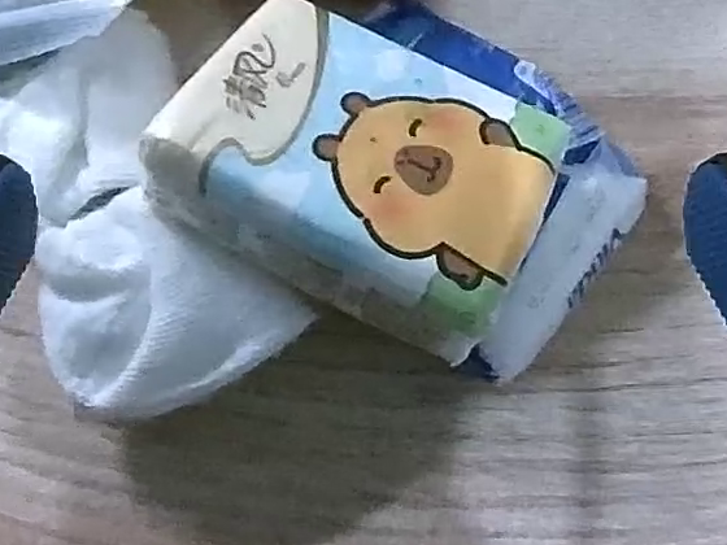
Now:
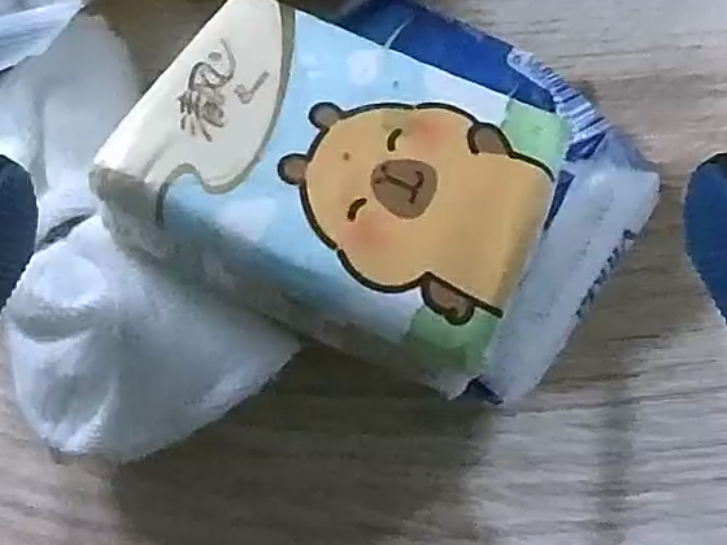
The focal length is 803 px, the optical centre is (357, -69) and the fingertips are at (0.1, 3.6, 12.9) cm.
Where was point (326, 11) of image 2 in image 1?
[355, 15]
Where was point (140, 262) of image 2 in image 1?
[176, 230]
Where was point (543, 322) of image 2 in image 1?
[537, 307]
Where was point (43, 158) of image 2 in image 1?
[85, 136]
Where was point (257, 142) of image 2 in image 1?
[294, 122]
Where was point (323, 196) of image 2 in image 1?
[352, 172]
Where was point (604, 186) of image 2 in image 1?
[596, 188]
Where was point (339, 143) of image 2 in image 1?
[367, 128]
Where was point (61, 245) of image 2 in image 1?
[99, 214]
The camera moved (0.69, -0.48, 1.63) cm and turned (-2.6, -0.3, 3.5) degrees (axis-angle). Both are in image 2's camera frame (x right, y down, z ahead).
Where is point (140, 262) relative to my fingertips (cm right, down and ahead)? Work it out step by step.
Match in image 1: (176, 230)
Lens distortion: too large to triangulate
Depth by eye ≈ 11.9 cm
Right of the camera ≈ -3.5 cm
Down from the camera ≈ 5.4 cm
Offset = (right, down, depth) - fingertips = (-3.5, 5.4, 11.9) - (0.1, 3.6, 12.9) = (-3.6, 1.8, -1.0) cm
Would the fingertips close on that exact spot? maybe
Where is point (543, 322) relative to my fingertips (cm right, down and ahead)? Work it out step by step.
Match in image 1: (537, 307)
Lens distortion: noticeable, but triangulation still works here
Without the rotation = (537, 307) rotated by (2.6, 0.3, -3.5) degrees = (559, 252)
Shift in y = 252 - 322 = -70 px
Pixels from centre = 252 - (-69) = 321 px
Depth = (focal length · move down - pixels from centre · move ahead) / shift = (803 · (-0.48) - 321 · 1.63) / (-70) = (-385.44 - 523.23) / (-70) = -908.67 / (-70) = 13.0 cm
Right of the camera ≈ 3.4 cm
Down from the camera ≈ 7.1 cm
Offset = (right, down, depth) - fingertips = (3.4, 7.1, 13.0) - (0.1, 3.6, 12.9) = (3.3, 3.5, 0.1) cm
Would the fingertips close on that exact spot? no
